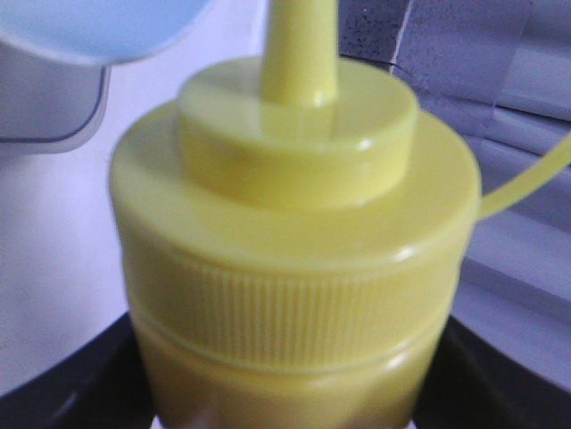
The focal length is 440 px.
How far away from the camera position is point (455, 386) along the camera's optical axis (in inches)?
3.18

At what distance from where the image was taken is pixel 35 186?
0.682 ft

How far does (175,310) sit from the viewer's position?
0.065 m

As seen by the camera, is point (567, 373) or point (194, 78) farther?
point (567, 373)

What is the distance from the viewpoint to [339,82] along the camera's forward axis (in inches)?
2.92

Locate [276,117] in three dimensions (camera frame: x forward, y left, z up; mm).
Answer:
(63, 1, 12)

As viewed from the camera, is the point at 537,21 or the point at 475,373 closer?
the point at 475,373

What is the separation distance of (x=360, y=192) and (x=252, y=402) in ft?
0.120

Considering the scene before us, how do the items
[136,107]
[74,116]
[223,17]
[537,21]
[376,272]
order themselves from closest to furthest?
[376,272] < [74,116] < [136,107] < [223,17] < [537,21]

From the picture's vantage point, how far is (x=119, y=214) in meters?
0.064

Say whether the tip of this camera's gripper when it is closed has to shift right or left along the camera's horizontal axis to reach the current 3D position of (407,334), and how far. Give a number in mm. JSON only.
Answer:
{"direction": "right", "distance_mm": 17}

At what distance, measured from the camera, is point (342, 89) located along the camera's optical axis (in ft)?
0.237

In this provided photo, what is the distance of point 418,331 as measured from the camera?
0.234ft

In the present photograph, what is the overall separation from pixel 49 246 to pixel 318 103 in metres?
0.205

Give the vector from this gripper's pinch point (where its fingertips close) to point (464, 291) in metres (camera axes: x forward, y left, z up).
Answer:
(0.808, -0.377, -0.151)

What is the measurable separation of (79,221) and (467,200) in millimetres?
219

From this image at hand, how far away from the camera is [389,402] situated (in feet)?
0.230

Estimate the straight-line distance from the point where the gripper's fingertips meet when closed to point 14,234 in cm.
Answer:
15.8

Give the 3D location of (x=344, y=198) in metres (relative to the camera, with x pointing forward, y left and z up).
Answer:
(0.062, -0.009, 0.001)

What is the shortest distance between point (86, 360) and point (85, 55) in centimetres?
5.3

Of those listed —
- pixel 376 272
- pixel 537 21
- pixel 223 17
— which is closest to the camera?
pixel 376 272

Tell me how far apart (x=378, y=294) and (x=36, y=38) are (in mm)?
64

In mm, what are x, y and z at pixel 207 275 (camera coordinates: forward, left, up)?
(58, 10, -9)

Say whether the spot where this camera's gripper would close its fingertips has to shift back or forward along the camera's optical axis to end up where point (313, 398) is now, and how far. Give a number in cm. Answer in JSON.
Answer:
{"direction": "back", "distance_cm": 4.9}

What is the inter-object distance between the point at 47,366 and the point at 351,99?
256mm

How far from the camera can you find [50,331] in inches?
9.65

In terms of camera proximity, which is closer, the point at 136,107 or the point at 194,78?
the point at 194,78
